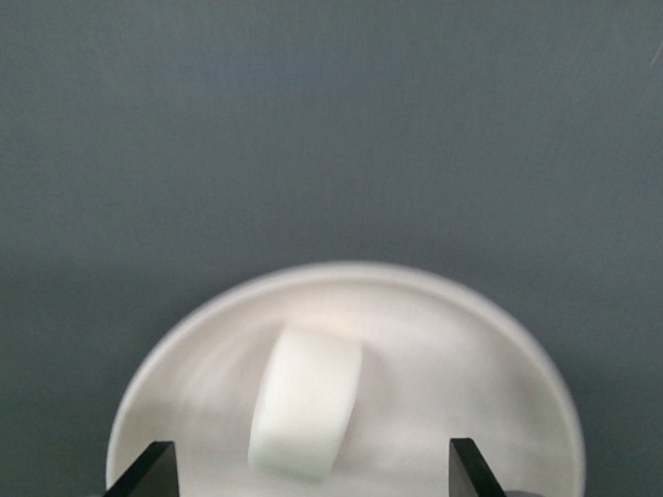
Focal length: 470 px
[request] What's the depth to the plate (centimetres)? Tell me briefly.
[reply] Around 19.1 centimetres.
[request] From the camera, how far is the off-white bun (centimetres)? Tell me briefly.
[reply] 18.5 centimetres from the camera.
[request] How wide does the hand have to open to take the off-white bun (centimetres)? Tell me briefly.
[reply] About 3.9 centimetres.
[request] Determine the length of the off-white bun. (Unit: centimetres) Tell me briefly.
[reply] 6.1 centimetres or so.
